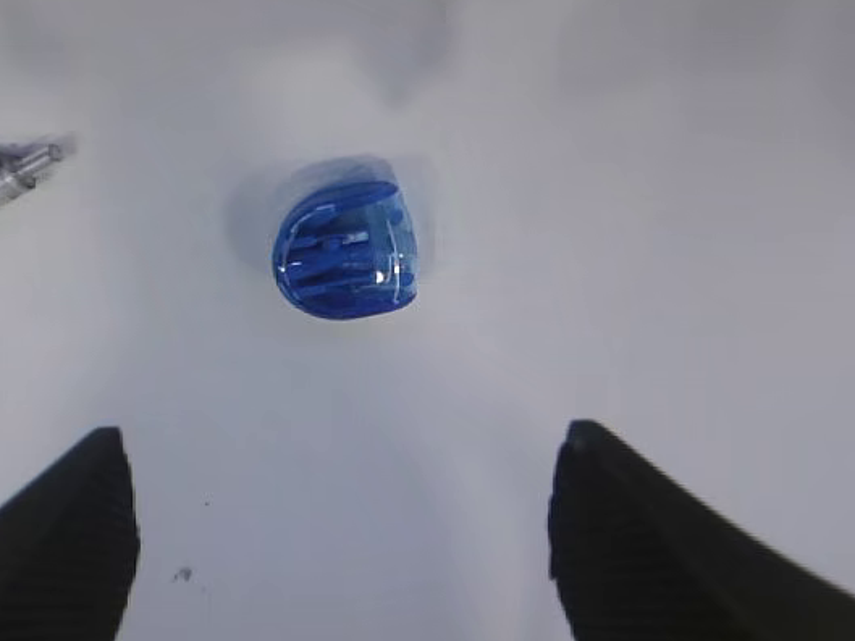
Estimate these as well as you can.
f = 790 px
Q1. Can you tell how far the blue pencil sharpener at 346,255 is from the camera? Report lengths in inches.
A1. 8.7

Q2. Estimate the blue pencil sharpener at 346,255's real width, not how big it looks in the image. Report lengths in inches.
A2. 1.6

